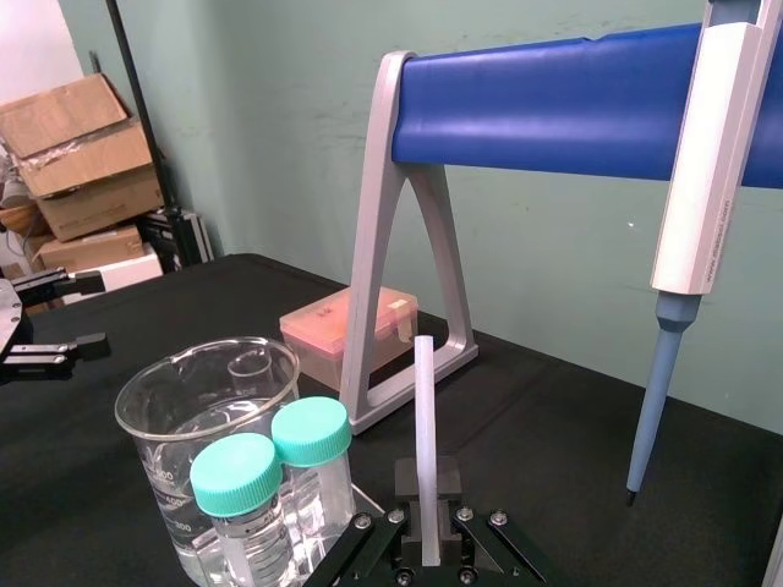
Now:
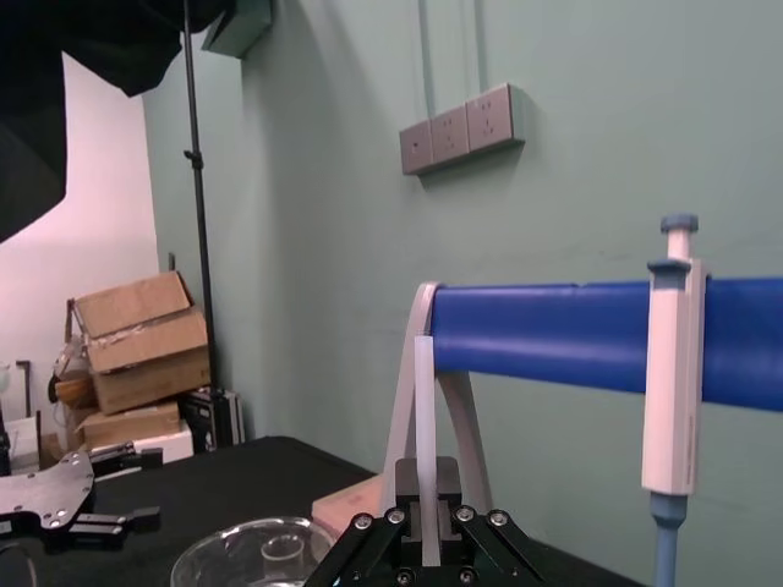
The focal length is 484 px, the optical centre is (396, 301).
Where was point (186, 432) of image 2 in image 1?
[152, 255]
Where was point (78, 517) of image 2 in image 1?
[12, 349]
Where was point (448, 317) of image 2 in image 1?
[421, 97]
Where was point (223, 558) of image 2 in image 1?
[176, 383]
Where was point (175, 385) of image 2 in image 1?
[130, 208]
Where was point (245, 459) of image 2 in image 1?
[209, 278]
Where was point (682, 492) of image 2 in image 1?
[699, 291]
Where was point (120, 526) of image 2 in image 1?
[62, 355]
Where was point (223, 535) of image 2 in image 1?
[174, 359]
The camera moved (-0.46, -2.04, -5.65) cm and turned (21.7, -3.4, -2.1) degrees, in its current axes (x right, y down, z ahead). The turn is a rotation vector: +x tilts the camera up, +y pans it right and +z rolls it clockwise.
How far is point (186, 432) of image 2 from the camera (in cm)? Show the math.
In image 1: (152, 255)
Lens distortion: small
Corrected for the turn = (152, 255) rotated by (-21.7, 3.4, 2.1) degrees = (178, 432)
Shift in x = 178 - 186 = -8 px, too small to triangulate
Estimated depth: about 172.1 cm
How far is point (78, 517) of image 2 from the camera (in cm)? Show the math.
In image 1: (12, 349)
Lens distortion: small
Corrected for the turn = (12, 349) rotated by (-21.7, 3.4, 2.1) degrees = (13, 529)
Shift in x = 13 - 78 = -65 px
Pixels from centre = 13 - 396 = -383 px
Depth = (focal length * move right - pixels from centre * move ahead) / shift = (484 * (-0.46) - (-383) * (-5.65)) / (-65) = (-222.64 - 2163.95) / (-65) = -2386.59 / (-65) = 36.7 cm
